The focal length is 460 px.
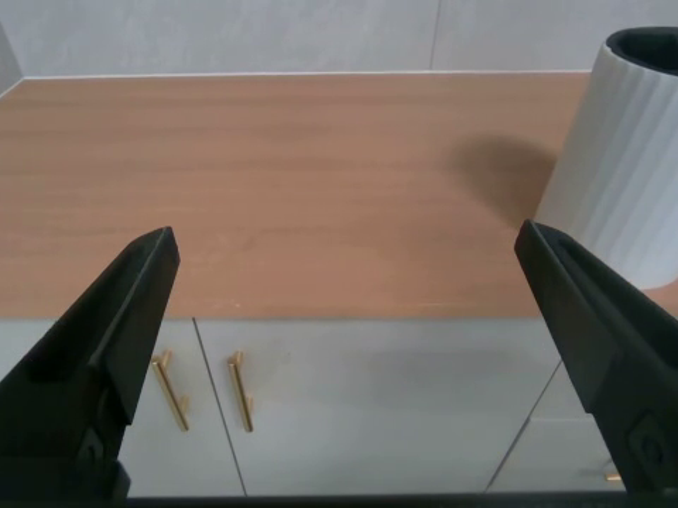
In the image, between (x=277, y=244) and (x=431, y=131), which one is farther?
(x=431, y=131)

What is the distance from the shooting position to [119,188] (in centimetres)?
54.5

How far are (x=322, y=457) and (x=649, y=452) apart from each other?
2.126ft

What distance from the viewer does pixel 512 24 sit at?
31.78 inches

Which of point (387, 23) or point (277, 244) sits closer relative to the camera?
point (277, 244)

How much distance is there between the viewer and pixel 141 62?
2.668 feet

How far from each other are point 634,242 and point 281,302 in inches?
11.92

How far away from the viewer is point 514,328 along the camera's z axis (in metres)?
0.42

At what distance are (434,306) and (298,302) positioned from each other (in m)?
0.12

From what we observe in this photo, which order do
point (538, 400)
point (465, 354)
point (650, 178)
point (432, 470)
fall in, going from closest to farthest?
point (650, 178) → point (465, 354) → point (538, 400) → point (432, 470)

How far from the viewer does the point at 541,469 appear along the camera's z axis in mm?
751

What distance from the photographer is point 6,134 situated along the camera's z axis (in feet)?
2.14

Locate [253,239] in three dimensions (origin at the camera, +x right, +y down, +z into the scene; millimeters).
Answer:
(-89, -16, 472)

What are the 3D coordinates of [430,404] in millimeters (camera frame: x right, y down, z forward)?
(107, 177, 543)

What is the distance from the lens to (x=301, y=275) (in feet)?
1.42

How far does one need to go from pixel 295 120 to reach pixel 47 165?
34.6cm

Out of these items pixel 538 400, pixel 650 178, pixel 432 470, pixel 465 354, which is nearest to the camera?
pixel 650 178

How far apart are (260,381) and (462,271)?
236 millimetres

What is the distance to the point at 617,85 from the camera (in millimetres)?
353

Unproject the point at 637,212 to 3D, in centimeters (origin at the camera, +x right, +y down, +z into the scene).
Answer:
(23.9, -3.3, 37.8)

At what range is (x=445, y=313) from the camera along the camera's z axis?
0.41m

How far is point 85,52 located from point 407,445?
851mm
